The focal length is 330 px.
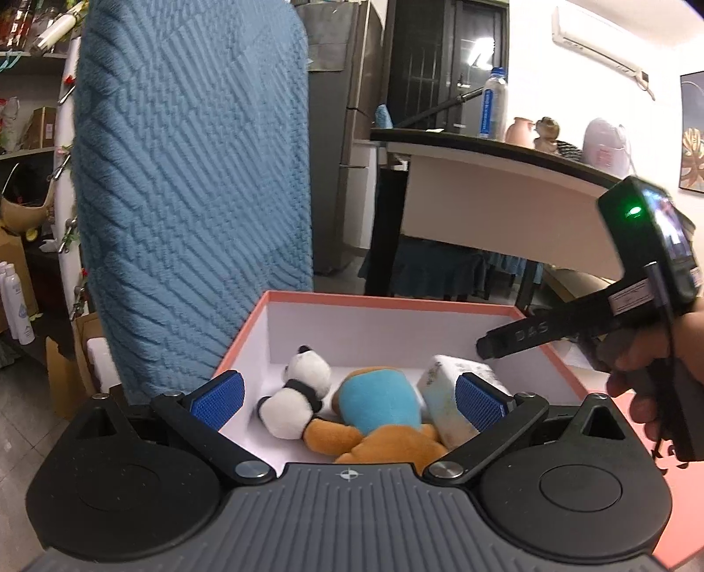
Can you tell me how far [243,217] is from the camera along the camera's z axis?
0.29 m

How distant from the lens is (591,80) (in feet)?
4.97

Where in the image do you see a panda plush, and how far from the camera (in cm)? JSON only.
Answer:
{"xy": [299, 396], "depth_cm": 32.7}

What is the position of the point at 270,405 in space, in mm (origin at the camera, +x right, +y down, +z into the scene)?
(-81, 112, 322)

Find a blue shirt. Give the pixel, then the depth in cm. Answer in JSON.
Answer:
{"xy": [379, 409], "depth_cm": 29.4}

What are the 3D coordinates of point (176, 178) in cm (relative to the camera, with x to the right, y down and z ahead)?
(-11.4, -7.8, 18.8)

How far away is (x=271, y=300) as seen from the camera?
0.41 m

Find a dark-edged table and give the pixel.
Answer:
(506, 176)

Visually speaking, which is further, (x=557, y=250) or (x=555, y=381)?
(x=557, y=250)

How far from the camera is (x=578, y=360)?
129.5cm

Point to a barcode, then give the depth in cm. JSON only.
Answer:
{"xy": [445, 396], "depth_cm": 31.6}

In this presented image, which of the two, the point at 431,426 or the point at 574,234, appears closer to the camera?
the point at 431,426

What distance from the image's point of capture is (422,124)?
2115 mm

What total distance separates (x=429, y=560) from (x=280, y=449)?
0.31m

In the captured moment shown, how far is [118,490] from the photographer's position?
0.04 m

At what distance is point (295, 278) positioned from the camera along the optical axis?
1.489ft

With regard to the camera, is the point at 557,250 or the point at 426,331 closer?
the point at 426,331

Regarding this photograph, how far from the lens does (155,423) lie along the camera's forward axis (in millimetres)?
81

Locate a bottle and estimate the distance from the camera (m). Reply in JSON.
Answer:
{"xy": [491, 105], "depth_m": 0.579}

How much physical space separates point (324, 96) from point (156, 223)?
5.626 ft

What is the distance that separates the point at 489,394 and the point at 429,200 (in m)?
0.50

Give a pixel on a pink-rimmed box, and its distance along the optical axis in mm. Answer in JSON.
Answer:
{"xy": [387, 302], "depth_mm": 410}

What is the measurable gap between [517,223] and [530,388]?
318mm
